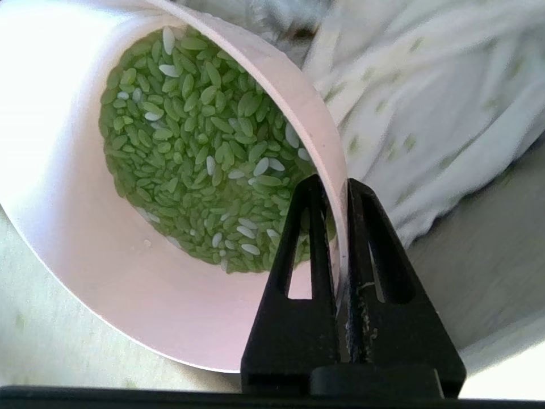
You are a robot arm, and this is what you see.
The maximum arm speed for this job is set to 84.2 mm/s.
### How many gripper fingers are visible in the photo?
Two fingers

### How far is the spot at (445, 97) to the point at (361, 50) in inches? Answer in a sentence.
My estimate is 3 inches.

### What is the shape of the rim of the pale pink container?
Round

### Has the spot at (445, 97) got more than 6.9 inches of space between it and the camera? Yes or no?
yes

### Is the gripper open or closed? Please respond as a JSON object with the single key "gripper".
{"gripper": "closed"}

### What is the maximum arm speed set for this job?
The maximum arm speed is set to 84.2 mm/s.

